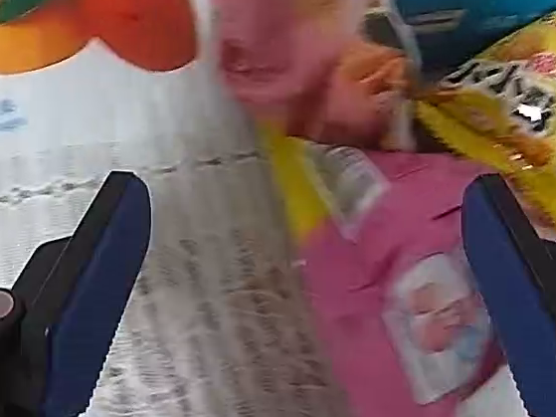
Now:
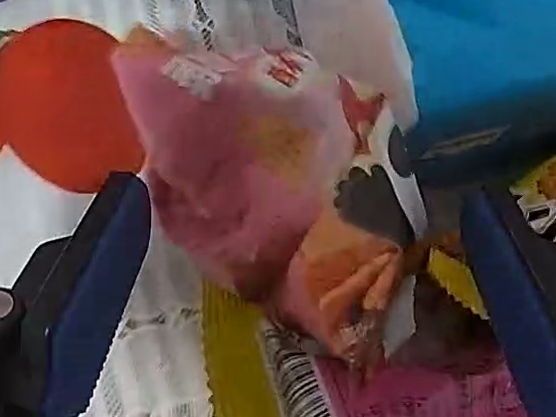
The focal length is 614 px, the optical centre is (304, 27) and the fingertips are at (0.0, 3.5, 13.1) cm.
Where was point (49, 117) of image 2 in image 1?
[129, 19]
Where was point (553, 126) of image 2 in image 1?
[500, 21]
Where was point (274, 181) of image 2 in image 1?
[316, 32]
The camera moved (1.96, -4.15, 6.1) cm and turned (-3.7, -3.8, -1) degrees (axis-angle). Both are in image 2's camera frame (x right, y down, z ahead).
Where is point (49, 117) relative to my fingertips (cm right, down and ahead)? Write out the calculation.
Same point in image 1: (129, 19)
Lens distortion: significant, but it mostly cancels in the depth
Corrected for the turn = (129, 19) rotated by (3.7, 3.8, 1) degrees = (172, -23)
Parallax in y = -23 - 117 = -140 px
Pixels from centre = -23 - 27 = -50 px
Depth = (focal length * move down - pixels from centre * move ahead) / parallax = (614 * (-4.15) - (-50) * 6.1) / (-140) = (-2548.1 - (-305)) / (-140) = -2243.1 / (-140) = 16.0 cm
Right of the camera: about -7.2 cm
Down from the camera: about 2.5 cm
Offset = (right, down, depth) - fingertips = (-7.2, 2.5, 16.0) - (0.0, 3.5, 13.1) = (-7.2, -1.0, 2.9) cm
Would the fingertips close on that exact spot? no
